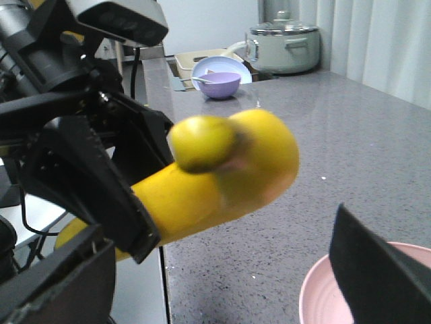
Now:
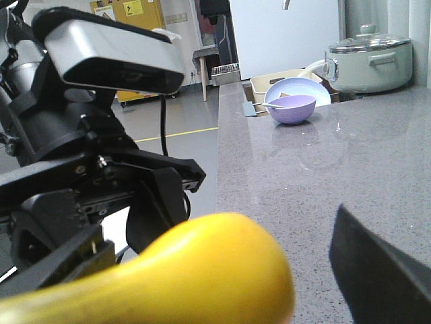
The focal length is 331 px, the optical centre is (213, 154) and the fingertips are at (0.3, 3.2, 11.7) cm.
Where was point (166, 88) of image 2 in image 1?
[150, 40]
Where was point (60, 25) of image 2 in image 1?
out of view
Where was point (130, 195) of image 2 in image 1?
[117, 134]
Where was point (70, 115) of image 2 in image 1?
[68, 55]
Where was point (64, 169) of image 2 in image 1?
[70, 100]
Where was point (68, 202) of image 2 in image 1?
[84, 126]
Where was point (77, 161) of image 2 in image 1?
[81, 95]
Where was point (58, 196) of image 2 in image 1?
[76, 120]
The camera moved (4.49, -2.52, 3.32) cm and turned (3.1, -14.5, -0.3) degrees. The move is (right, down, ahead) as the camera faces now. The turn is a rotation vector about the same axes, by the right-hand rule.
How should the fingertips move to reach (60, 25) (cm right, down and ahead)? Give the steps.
Match in image 1: out of view, so can't triangulate
Depth ≈ 15.5 cm
Right of the camera = (x - centre x) * depth / focal length = (60 - 213) * 15.5 / 331 = -7.2 cm
Down from the camera = (y - centre y) * depth / focal length = (25 - 154) * 15.5 / 331 = -6.0 cm
Offset = (right, down, depth) - fingertips = (-7.2, -6.0, 15.5) - (0.3, 3.2, 11.7) = (-7.5, -9.2, 3.8) cm
Would the fingertips close on that exact spot? no
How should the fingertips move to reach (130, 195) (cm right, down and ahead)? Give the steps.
Match in image 1: (117, 134)
Lens distortion: small
With the camera's turn undone = (117, 134) rotated by (-3.1, 14.5, 0.3) degrees = (203, 152)
Parallax in x = 203 - 130 = 73 px
Pixels from centre = 203 - 213 = -10 px
Depth = (focal length * move right - pixels from centre * move ahead) / parallax = (331 * 4.49 - (-10) * 3.32) / 73 = (1486.19 - (-33.2)) / 73 = 1519.39 / 73 = 20.8 cm
Right of the camera = (x - centre x) * depth / focal length = (130 - 213) * 20.8 / 331 = -5.2 cm
Down from the camera = (y - centre y) * depth / focal length = (195 - 154) * 20.8 / 331 = 2.6 cm
Offset = (right, down, depth) - fingertips = (-5.2, 2.6, 20.8) - (0.3, 3.2, 11.7) = (-5.5, -0.6, 9.1) cm
Would the fingertips close on that exact spot? no
